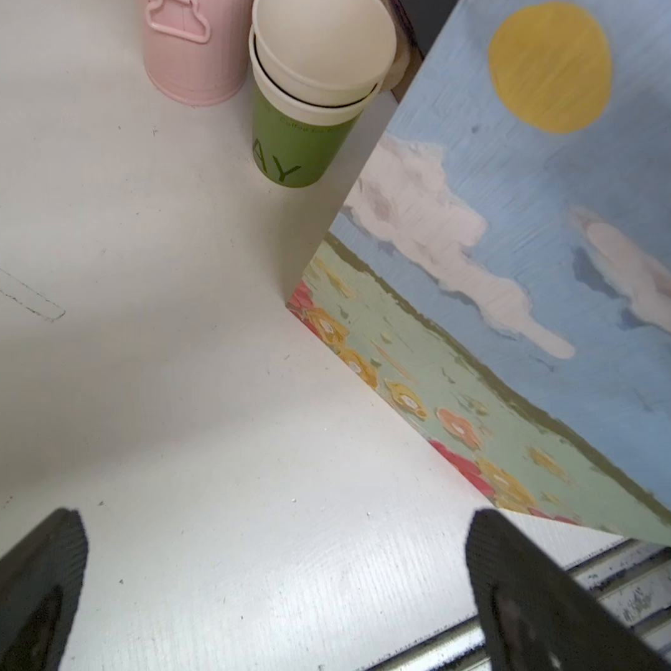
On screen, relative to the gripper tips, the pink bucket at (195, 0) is higher.
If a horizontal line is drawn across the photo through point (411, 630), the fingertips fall above it.
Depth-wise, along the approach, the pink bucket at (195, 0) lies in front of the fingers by 10.6 inches.
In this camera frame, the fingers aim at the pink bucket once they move up.
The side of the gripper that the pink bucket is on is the left.
